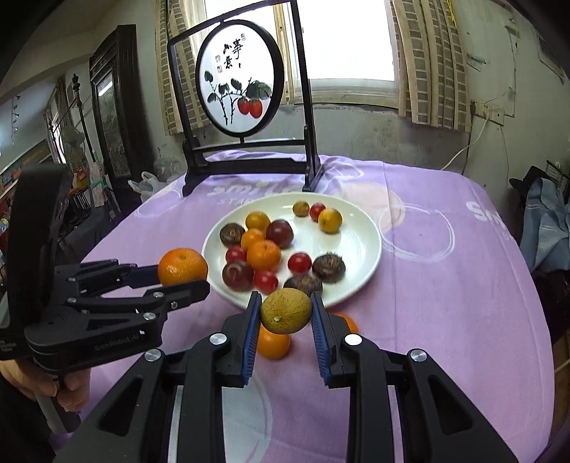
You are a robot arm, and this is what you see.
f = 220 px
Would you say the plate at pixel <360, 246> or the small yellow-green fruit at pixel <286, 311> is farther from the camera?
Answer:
I'd go with the plate.
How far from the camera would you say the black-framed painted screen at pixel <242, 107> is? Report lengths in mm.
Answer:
It's roughly 415 millimeters from the lens.
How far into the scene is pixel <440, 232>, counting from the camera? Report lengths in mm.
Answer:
The camera is 302 millimeters from pixel <440, 232>.
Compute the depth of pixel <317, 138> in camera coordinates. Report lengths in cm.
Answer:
Roughly 101.6 centimeters from the viewpoint.
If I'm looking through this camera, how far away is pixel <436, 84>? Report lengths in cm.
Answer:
Looks like 50.3 centimeters.
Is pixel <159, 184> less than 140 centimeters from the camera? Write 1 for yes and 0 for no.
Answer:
1
